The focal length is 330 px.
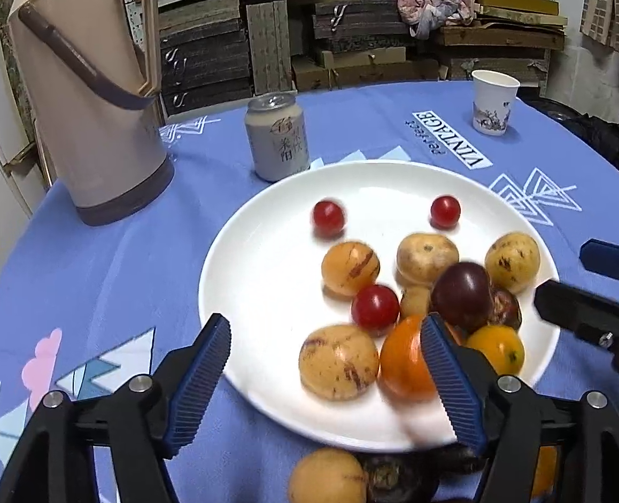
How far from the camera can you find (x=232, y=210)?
336mm

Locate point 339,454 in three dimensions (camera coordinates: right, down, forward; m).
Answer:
(0.013, 0.098, 0.137)

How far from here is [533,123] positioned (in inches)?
16.46

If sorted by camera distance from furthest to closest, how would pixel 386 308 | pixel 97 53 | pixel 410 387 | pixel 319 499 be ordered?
pixel 97 53
pixel 386 308
pixel 410 387
pixel 319 499

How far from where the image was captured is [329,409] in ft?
0.559

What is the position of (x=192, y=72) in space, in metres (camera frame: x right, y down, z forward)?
(-0.481, -0.708, 1.123)

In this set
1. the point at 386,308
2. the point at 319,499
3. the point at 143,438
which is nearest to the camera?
the point at 143,438

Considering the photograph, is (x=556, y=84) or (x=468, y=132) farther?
(x=556, y=84)

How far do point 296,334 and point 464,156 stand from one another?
304 millimetres

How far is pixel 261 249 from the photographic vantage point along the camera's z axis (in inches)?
10.52

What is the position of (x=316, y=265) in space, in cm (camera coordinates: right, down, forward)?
(0.6, 1.1, 26.0)

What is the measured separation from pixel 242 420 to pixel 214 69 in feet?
4.275

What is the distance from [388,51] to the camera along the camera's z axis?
113.3 centimetres

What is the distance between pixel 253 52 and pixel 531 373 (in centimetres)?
134.4

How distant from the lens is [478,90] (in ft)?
1.222

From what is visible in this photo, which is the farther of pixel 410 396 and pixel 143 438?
pixel 410 396

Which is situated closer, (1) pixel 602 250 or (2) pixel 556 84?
(1) pixel 602 250

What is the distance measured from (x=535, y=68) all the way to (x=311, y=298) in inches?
63.90

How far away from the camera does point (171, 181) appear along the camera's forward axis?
40.5cm

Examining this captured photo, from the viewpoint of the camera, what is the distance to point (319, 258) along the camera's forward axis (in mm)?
265

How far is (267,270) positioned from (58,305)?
23.3cm

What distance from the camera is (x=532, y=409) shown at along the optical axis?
6.1cm

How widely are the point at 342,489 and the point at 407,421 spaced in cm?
5.9
